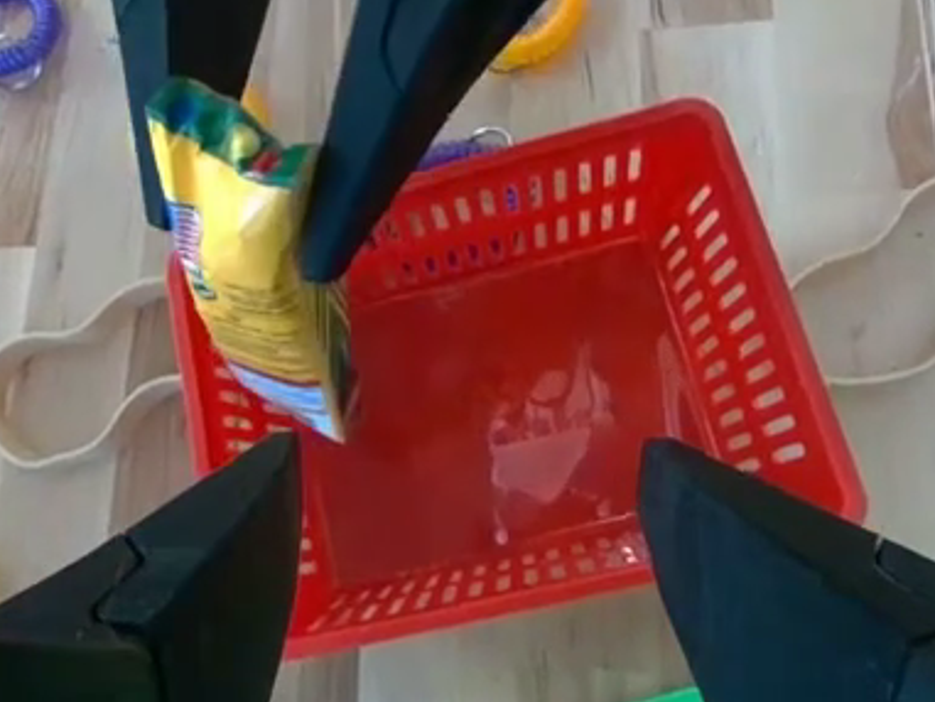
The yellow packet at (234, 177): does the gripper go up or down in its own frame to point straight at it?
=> up
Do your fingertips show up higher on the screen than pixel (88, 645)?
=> yes
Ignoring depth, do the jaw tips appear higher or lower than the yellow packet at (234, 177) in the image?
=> lower
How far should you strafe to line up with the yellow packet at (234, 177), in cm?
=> 4 cm left
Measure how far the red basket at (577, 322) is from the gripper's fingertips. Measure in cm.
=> about 15 cm
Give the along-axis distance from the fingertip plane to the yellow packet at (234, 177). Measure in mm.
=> about 31 mm
